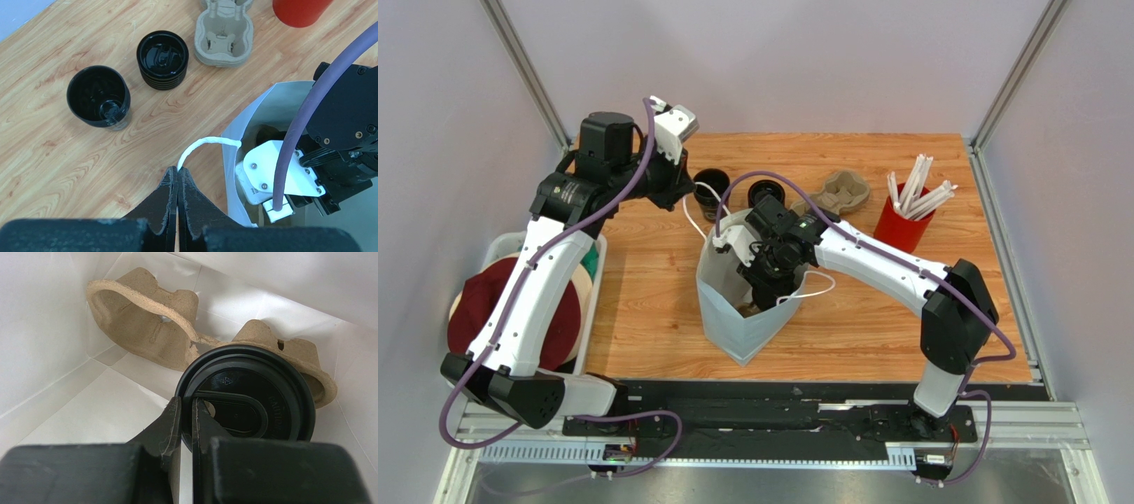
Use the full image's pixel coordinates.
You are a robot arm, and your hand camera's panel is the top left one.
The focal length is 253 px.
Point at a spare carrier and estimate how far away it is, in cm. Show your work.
Position in the image: (225, 29)
Edges: (195, 33), (253, 33)
Apparent size = 253 - 195 = 58 px
Physical size ≈ 10.6 cm
Distance = focal length · physical size / apparent size = 253 · 10.6 / 58 = 46.2 cm
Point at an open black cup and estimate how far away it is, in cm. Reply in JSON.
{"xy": [99, 96], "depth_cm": 44.2}
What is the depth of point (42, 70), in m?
0.508
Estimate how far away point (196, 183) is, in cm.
47.4
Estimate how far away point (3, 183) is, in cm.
46.9
